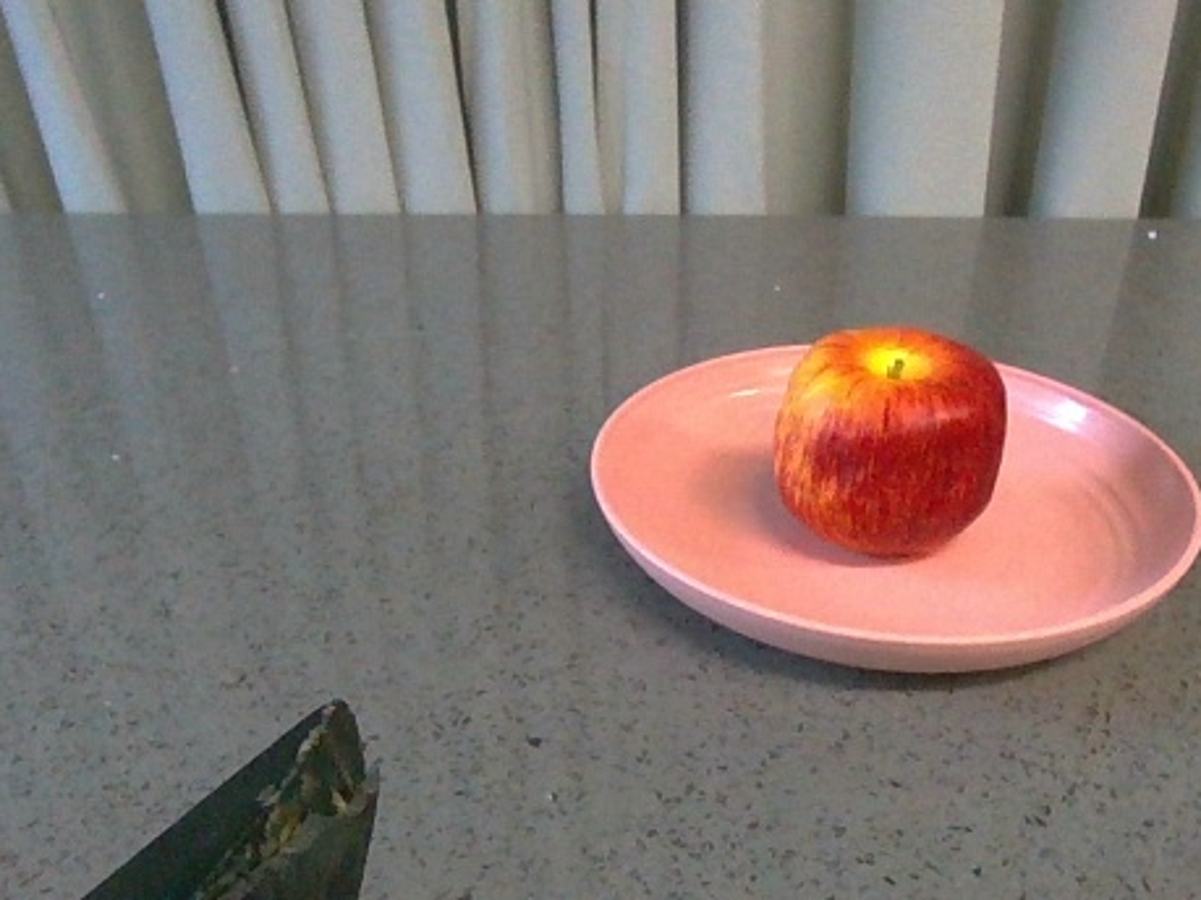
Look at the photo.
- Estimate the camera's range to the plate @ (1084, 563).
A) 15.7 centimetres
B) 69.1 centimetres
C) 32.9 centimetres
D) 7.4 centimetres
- C
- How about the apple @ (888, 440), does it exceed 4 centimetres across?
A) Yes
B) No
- A
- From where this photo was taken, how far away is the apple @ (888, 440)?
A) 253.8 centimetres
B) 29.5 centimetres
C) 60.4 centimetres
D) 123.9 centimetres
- B
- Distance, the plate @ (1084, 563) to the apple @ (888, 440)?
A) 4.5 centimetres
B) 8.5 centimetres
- B
